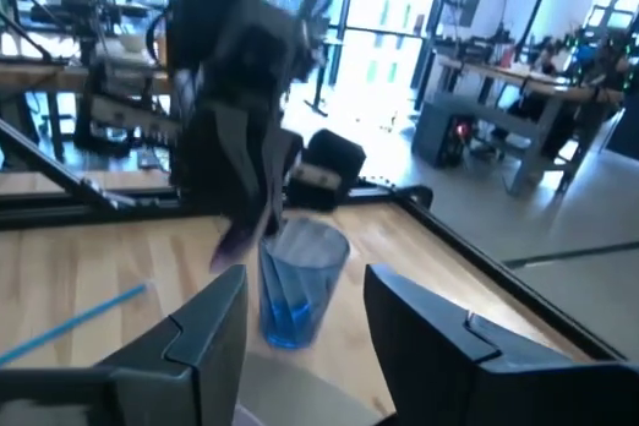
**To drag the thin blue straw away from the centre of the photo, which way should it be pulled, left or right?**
left

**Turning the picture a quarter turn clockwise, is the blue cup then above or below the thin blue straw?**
below

